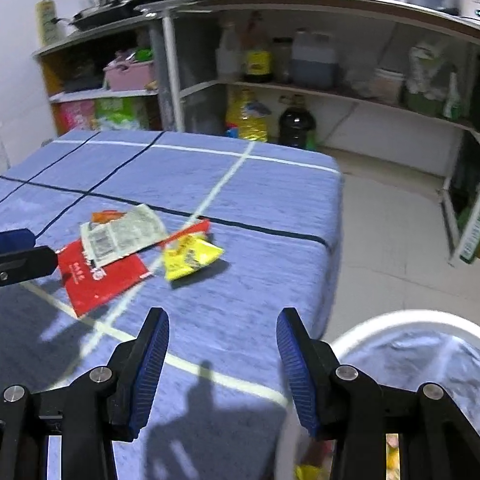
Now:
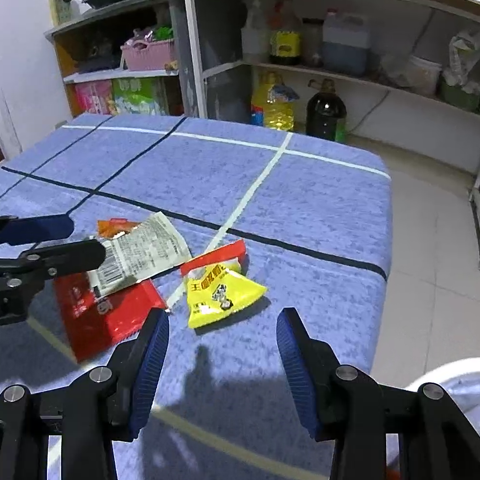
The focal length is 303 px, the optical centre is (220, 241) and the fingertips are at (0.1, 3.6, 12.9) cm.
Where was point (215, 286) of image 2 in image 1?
[186, 252]
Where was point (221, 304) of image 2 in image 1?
[191, 264]
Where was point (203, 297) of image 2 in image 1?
[177, 260]
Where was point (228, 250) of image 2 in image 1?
[196, 227]
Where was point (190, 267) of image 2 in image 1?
[167, 242]
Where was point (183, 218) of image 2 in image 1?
[162, 210]
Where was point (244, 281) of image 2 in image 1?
[208, 246]
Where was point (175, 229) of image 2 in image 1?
[155, 216]
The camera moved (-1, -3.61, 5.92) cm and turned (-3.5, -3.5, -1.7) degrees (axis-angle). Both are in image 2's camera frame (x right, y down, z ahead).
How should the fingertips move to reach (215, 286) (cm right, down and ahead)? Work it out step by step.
In image 1: (186, 252)
Lens distortion: small
Without the rotation = (186, 252) rotated by (3.5, 3.5, 1.7) degrees = (205, 233)
Shift in y = 233 - 286 = -53 px
Pixels from centre = 233 - 241 = -8 px
Depth = (focal length * move down - pixels from centre * move ahead) / shift = (303 * (-3.61) - (-8) * 5.92) / (-53) = (-1093.83 - (-47.36)) / (-53) = -1046.47 / (-53) = 19.7 cm
Right of the camera = (x - centre x) * depth / focal length = (215 - 220) * 19.7 / 303 = -0.3 cm
Down from the camera = (y - centre y) * depth / focal length = (286 - 241) * 19.7 / 303 = 2.9 cm
Offset = (right, down, depth) - fingertips = (-0.3, 2.9, 19.7) - (0.1, 3.6, 12.9) = (-0.4, -0.7, 6.8) cm
Would the fingertips close on that exact spot? no
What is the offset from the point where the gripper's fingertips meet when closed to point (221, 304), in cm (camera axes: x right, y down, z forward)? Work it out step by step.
In image 1: (191, 264)
Lens distortion: small
Without the rotation = (191, 264) rotated by (3.5, 3.5, 1.7) degrees = (209, 245)
Shift in y = 245 - 304 = -59 px
Pixels from centre = 245 - 241 = 4 px
Depth = (focal length * move down - pixels from centre * move ahead) / shift = (303 * (-3.61) - 4 * 5.92) / (-59) = (-1093.83 - 23.68) / (-59) = -1117.51 / (-59) = 18.9 cm
Right of the camera = (x - centre x) * depth / focal length = (221 - 220) * 18.9 / 303 = 0.1 cm
Down from the camera = (y - centre y) * depth / focal length = (304 - 241) * 18.9 / 303 = 3.9 cm
Offset = (right, down, depth) - fingertips = (0.1, 3.9, 18.9) - (0.1, 3.6, 12.9) = (0.0, 0.3, 6.0) cm
Would the fingertips close on that exact spot? no
